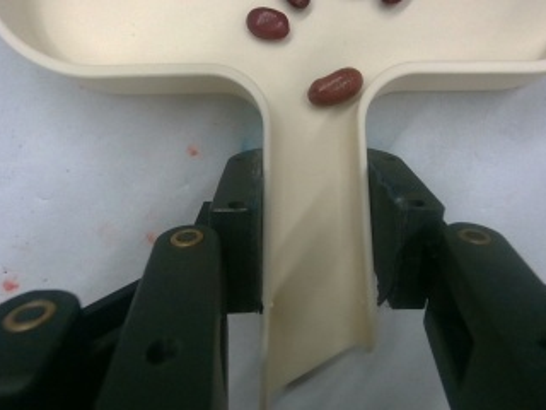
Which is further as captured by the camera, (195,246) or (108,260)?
(108,260)

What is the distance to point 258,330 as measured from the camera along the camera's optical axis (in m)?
0.101

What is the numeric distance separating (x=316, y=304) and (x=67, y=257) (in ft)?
0.251

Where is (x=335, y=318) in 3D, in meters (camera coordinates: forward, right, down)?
(0.092, 0.016, 0.029)

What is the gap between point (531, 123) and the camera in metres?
0.107

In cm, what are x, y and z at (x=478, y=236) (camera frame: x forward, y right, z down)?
(6.4, 3.7, 0.6)

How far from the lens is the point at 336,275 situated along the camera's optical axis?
0.093 metres

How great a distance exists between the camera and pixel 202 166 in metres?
0.113

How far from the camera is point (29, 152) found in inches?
4.63

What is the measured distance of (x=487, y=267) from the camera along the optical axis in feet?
0.185

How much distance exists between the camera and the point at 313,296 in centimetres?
9.3

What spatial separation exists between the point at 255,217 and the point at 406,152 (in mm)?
63

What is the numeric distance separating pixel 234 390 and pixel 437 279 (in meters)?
0.067

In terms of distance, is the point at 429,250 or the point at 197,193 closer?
the point at 429,250

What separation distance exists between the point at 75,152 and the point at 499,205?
0.424 ft

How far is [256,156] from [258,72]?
0.096ft

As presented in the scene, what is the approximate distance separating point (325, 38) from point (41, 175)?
9.5 centimetres

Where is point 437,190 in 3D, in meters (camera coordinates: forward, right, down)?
(0.107, 0.049, -0.004)

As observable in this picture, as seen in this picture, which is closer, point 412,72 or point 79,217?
point 412,72

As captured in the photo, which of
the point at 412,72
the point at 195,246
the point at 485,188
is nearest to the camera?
the point at 195,246

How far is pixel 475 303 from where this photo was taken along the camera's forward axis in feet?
0.169

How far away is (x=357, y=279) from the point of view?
9.1cm

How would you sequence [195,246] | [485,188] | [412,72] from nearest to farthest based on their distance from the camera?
[195,246] → [412,72] → [485,188]
